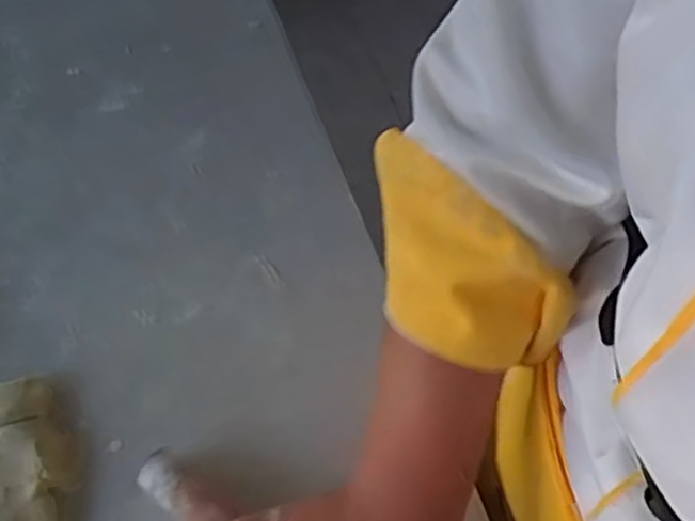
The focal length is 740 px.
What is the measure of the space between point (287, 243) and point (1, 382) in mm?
226

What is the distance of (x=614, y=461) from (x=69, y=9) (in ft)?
2.142

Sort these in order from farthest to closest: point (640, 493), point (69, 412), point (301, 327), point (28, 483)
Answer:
1. point (301, 327)
2. point (69, 412)
3. point (28, 483)
4. point (640, 493)

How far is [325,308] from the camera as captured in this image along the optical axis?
53.8cm

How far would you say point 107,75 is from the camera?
26.62 inches

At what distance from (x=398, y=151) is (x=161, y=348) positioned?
221 millimetres

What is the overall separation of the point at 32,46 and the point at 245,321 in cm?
37.1

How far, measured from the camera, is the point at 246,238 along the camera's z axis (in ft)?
1.880

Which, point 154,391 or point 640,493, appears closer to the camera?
point 640,493

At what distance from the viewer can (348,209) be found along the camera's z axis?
60.8 centimetres

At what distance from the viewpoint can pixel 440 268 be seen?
0.363 m

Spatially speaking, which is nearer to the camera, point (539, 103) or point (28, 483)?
point (539, 103)

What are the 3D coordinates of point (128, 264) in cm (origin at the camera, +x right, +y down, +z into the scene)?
(-16.3, 0.3, 54.6)

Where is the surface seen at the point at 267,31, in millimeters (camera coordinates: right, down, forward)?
(-82, -233, 756)

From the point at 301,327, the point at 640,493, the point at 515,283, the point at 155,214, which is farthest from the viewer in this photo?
the point at 155,214

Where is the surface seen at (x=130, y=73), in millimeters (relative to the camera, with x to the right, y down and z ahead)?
(-203, -176, 689)

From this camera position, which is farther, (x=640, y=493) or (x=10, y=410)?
(x=10, y=410)

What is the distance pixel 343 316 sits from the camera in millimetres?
531

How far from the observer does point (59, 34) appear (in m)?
0.700

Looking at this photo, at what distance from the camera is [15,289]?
0.524 m

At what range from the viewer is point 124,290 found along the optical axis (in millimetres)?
531

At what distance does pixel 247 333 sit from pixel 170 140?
0.687ft

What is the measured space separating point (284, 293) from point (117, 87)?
0.273 metres
